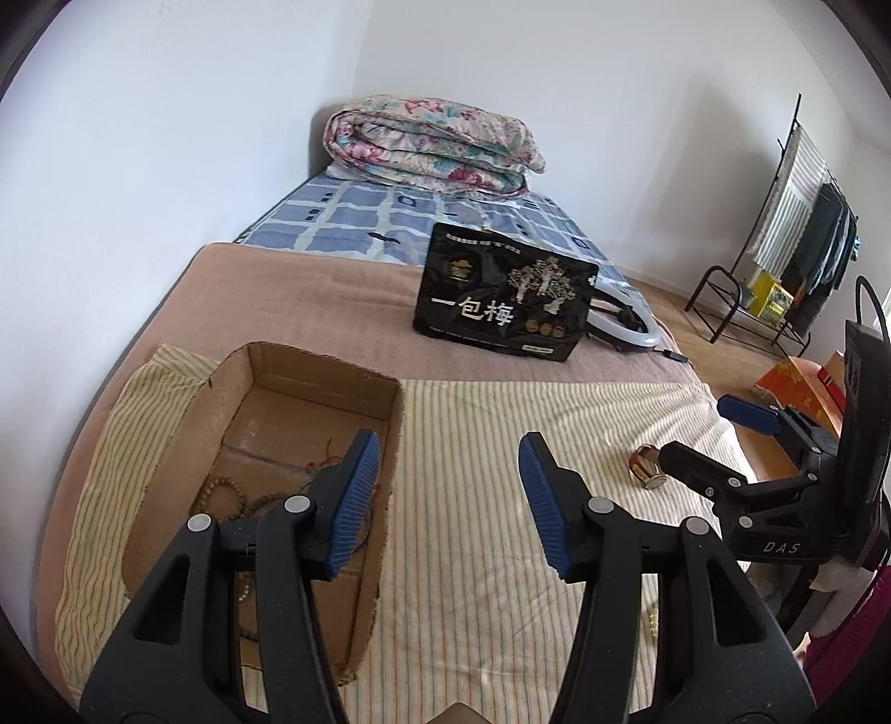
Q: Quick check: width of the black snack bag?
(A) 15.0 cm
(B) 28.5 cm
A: (A) 15.0 cm
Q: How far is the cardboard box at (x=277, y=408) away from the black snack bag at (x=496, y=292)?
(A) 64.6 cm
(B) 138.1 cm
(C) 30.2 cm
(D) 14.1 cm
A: (C) 30.2 cm
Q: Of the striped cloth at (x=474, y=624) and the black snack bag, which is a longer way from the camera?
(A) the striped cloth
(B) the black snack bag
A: (B) the black snack bag
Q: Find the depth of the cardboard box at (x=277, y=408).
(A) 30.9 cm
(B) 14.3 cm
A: (A) 30.9 cm
